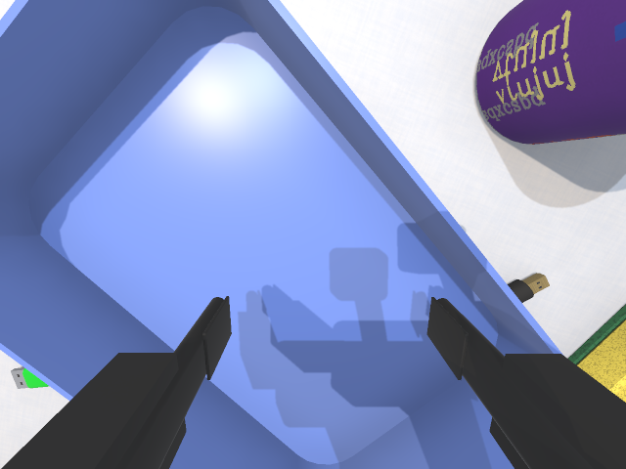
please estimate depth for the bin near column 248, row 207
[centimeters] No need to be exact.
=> Close to 17 centimetres.
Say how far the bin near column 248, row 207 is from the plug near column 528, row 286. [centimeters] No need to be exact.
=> Close to 18 centimetres.
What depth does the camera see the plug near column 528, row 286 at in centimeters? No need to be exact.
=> Roughly 17 centimetres.
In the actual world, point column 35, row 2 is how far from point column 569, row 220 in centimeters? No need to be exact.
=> Close to 27 centimetres.
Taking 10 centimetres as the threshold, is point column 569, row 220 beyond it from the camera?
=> Yes.
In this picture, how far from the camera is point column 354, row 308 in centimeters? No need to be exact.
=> The depth is 18 centimetres.
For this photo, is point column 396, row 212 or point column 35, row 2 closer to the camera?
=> That would be point column 35, row 2.
